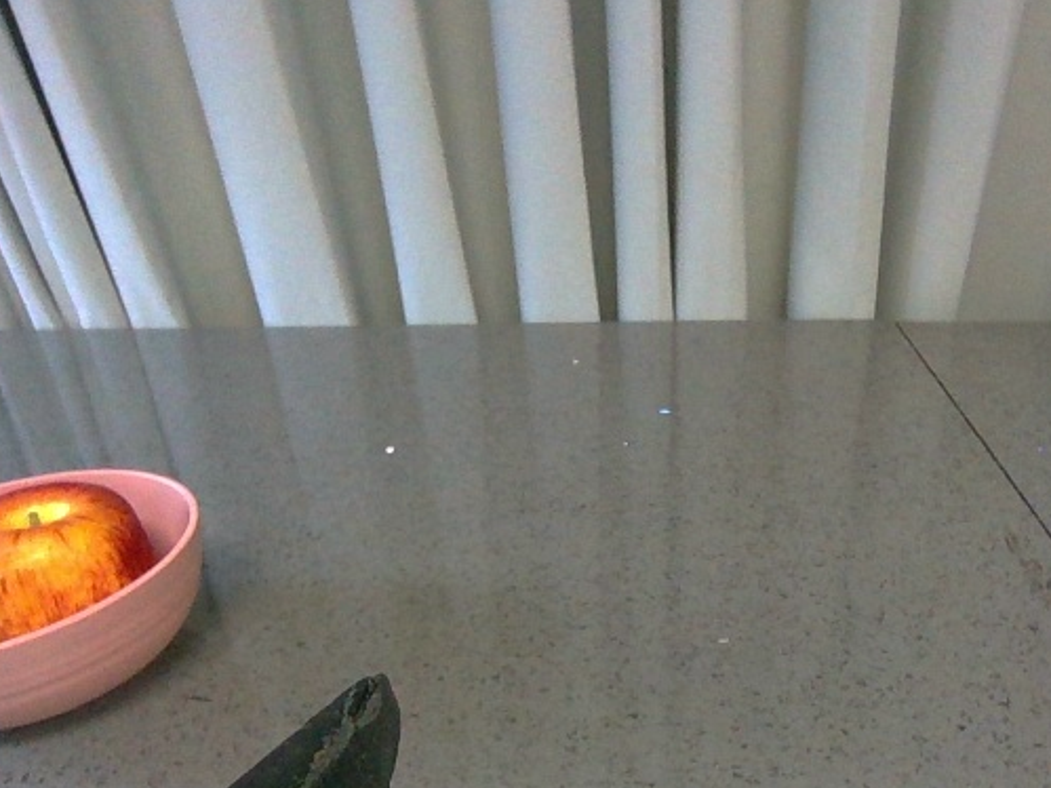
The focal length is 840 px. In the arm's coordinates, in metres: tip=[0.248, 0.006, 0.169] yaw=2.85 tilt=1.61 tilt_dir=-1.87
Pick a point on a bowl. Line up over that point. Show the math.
Bowl: at (85, 633)
Where the gripper would land: below the picture
Gap right in the picture ~ -0.209 m
Gap up in the picture ~ 0.162 m
Picture right, in the arm's axes = (cos(yaw), sin(yaw)) = (cos(2.85), sin(2.85)) = (-0.958, 0.287)
Picture up, in the arm's axes = (-sin(yaw), cos(yaw)) = (-0.287, -0.958)
Move = gap right * picture right + gap up * picture up = -0.209 * (-0.958, 0.287) + 0.162 * (-0.287, -0.958) = (0.154, -0.215) m
Goal = tip + move = (0.248, 0.006) + (0.154, -0.215) = (0.402, -0.209) m
Distance to move = sqrt(0.154**2 + (-0.215)**2) = 0.264 m
Lined up before the move (within 0.02 m)? 0.264 >= 0.02, so no
